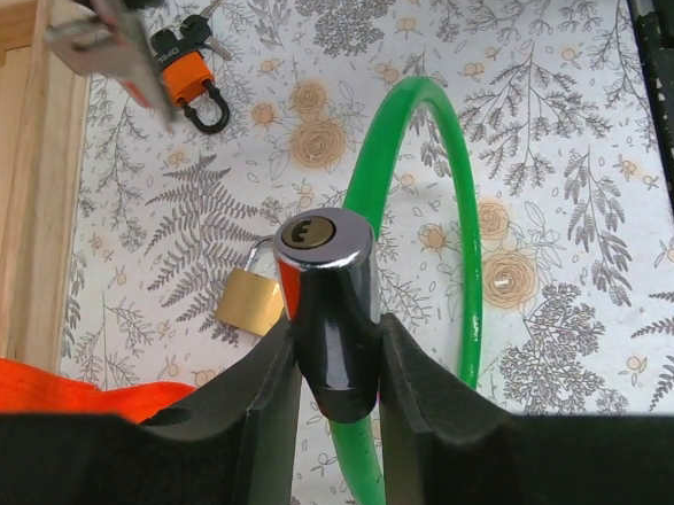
[request] Please give distance of the surface at column 647, row 118 from the surface at column 558, row 224.
Options: 6.4 inches | 2.2 inches | 1.3 inches | 3.7 inches
[reply] 3.7 inches
[request] The surface at column 490, row 379 and the surface at column 560, row 87: distance?
Options: 8.3 inches | 38.7 inches | 17.9 inches
[reply] 8.3 inches
[request] Given the surface at column 490, row 379 and the surface at column 216, row 403, return the one closer to the camera.
Options: the surface at column 490, row 379 | the surface at column 216, row 403
[reply] the surface at column 216, row 403
[request] How distant is the surface at column 562, row 144 from the surface at column 78, row 305?
Options: 29.6 inches | 112.8 inches | 15.2 inches | 57.8 inches
[reply] 15.2 inches
[request] distance camera the surface at column 78, row 305
Options: 30.0 inches | 15.6 inches
[reply] 15.6 inches
